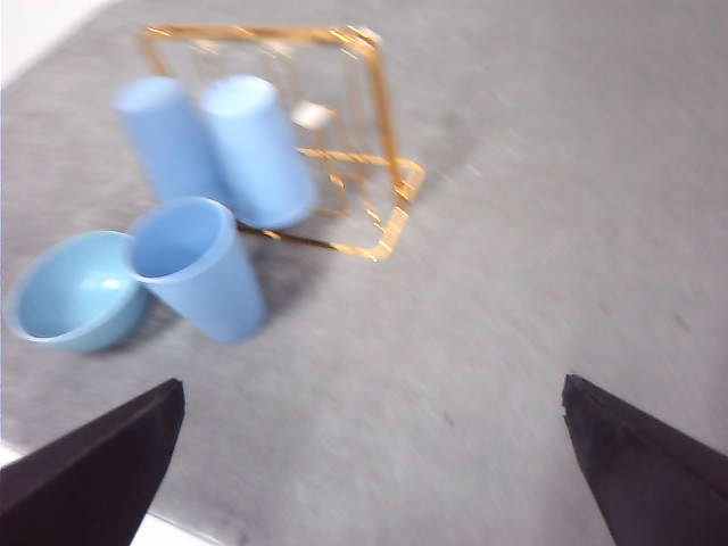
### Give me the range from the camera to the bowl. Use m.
0.489 m.

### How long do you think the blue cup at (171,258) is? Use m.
I'd say 0.121 m.

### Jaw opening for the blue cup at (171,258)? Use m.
Probably around 0.073 m.

